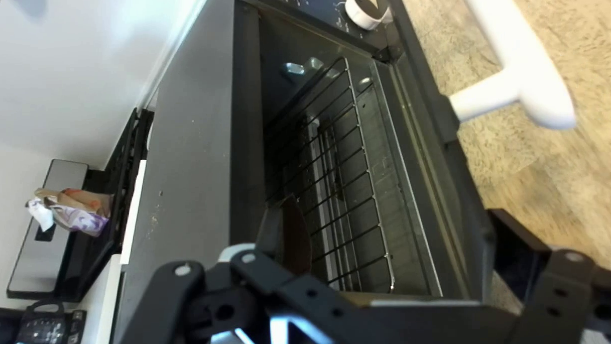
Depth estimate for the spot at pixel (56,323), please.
150.8 cm

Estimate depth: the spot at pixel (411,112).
35.8 cm

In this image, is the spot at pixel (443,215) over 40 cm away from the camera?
no

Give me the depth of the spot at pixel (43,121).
183.0 cm

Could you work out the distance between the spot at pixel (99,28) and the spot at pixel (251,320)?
177.7 cm

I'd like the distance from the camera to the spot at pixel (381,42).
39.5 cm

